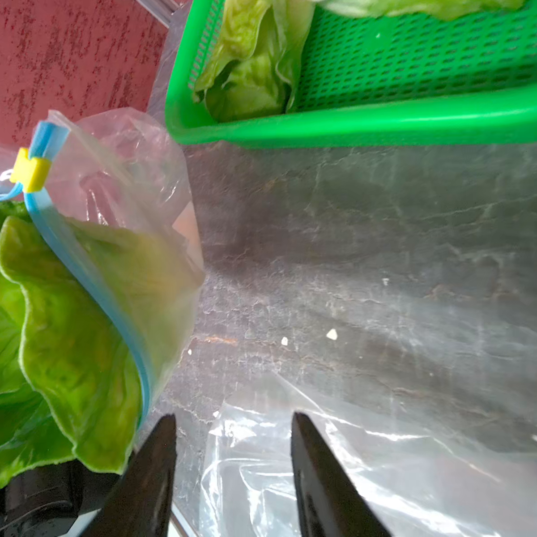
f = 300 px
Please say if the green basket seen at (503, 77) is on the left or right of the tool.
right
how much further does the gripper need to advance to be level with the green basket seen at (503, 77)
Report lengths in inches.
6.9 in
